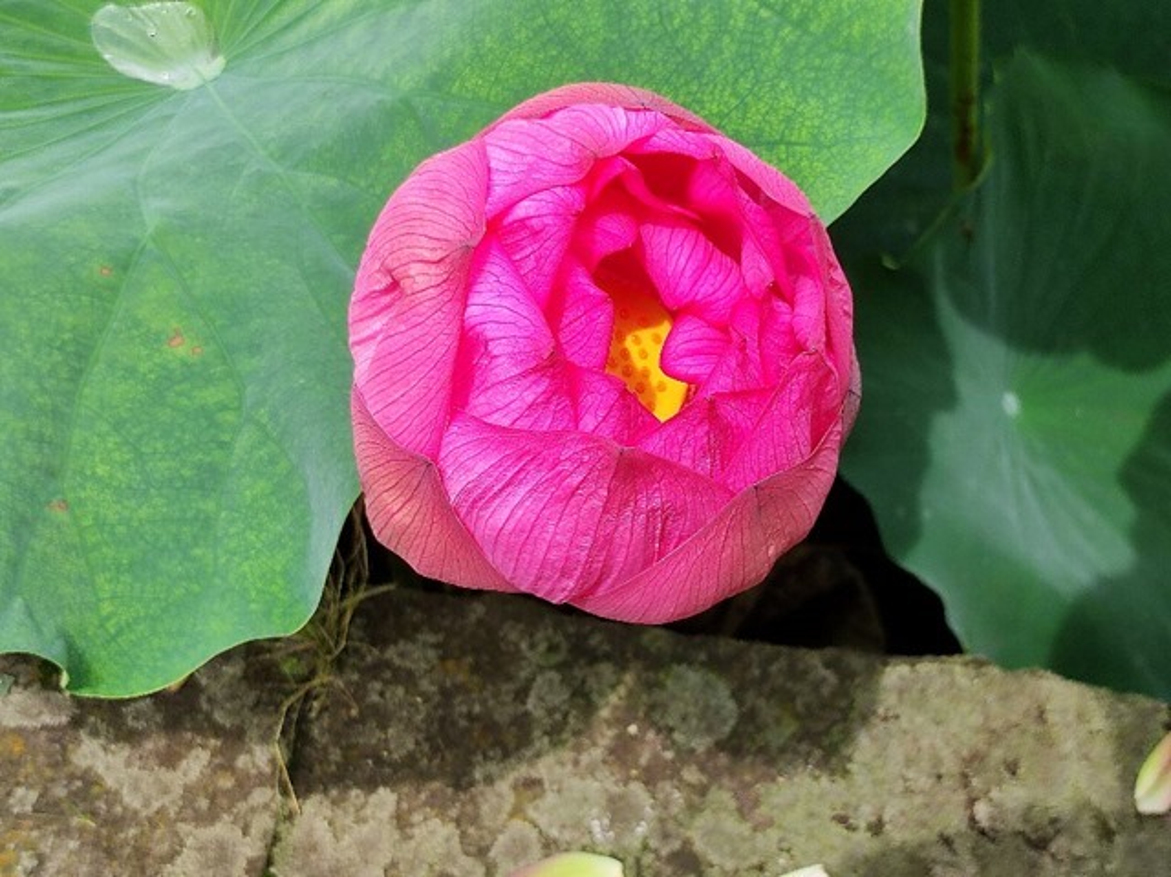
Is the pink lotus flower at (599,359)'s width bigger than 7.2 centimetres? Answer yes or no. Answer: Yes
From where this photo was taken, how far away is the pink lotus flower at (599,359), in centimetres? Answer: Estimated at 43.0 centimetres.
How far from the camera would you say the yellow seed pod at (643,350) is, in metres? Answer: The camera is 0.465 metres from the yellow seed pod at (643,350).
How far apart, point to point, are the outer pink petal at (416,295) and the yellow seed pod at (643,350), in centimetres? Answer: That's roughly 7.7 centimetres.
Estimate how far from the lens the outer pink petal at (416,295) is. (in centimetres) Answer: 40.6 centimetres, roughly.
